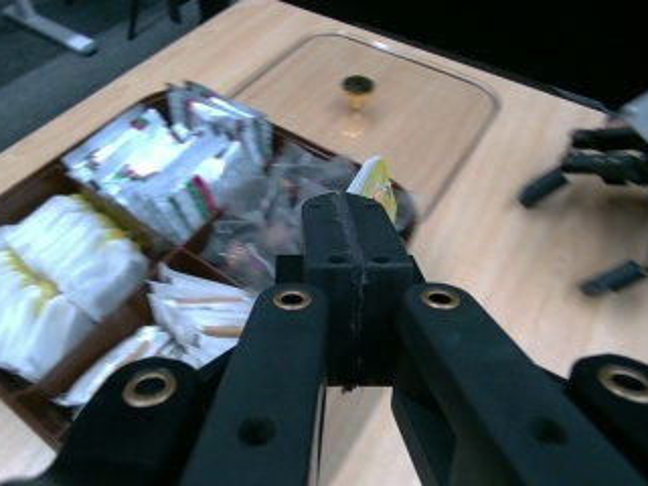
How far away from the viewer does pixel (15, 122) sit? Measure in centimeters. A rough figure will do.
140cm, roughly.
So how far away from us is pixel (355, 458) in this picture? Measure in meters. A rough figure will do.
That's 0.27m.
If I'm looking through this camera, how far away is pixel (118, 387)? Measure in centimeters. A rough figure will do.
It's roughly 6cm from the lens.
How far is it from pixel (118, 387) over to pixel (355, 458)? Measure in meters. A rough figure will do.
About 0.24m apart.
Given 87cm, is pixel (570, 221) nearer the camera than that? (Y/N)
Y
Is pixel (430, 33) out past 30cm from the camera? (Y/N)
Y
